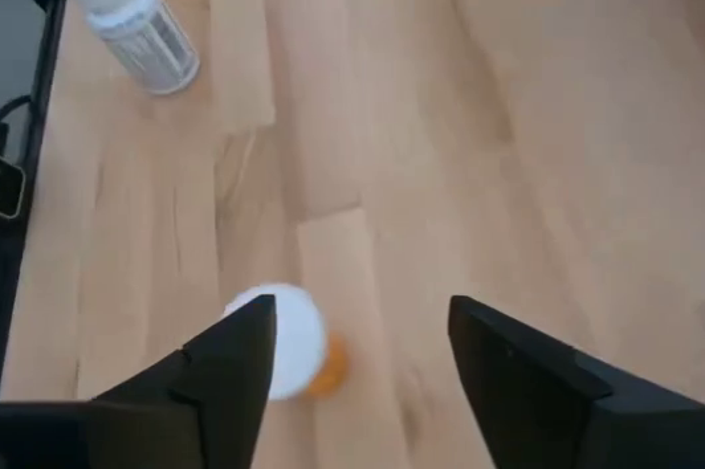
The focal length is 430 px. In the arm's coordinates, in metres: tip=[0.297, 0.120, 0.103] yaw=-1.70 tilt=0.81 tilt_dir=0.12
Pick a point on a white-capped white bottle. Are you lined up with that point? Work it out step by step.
White-capped white bottle: pixel (134, 23)
Where the gripper would land, going straight down: (409, 370)
Offset right in the image ≈ -0.149 m
Offset up in the image ≈ 0.206 m
Image right, in the arm's axes = (cos(yaw), sin(yaw)) = (cos(-1.70), sin(-1.70)) = (-0.129, -0.992)
Image up, in the arm's axes = (-sin(yaw), cos(yaw)) = (0.992, -0.129)
Move = offset right × image right + offset up × image up = -0.149 × (-0.129, -0.992) + 0.206 × (0.992, -0.129) = (0.224, 0.121) m
Target = tip + move = (0.297, 0.120) + (0.224, 0.121) = (0.521, 0.241) m
Length of the move = √(0.224² + 0.121²) = 0.255 m
Lined up (within 0.02 m)? 0.255 ≥ 0.02, so no
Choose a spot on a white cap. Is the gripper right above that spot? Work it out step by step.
White cap: pixel (301, 338)
Where the gripper would land, going straight down: (409, 370)
Offset right in the image ≈ -0.034 m
Offset up in the image ≈ 0.005 m
Image right, in the arm's axes = (cos(yaw), sin(yaw)) = (cos(-1.70), sin(-1.70)) = (-0.129, -0.992)
Image up, in the arm's axes = (-sin(yaw), cos(yaw)) = (0.992, -0.129)
Move = offset right × image right + offset up × image up = -0.034 × (-0.129, -0.992) + 0.005 × (0.992, -0.129) = (0.009, 0.033) m
Target = tip + move = (0.297, 0.120) + (0.009, 0.033) = (0.306, 0.153) m
Length of the move = √(0.009² + 0.033²) = 0.034 m
Lined up (within 0.02 m)? 0.034 ≥ 0.02, so no
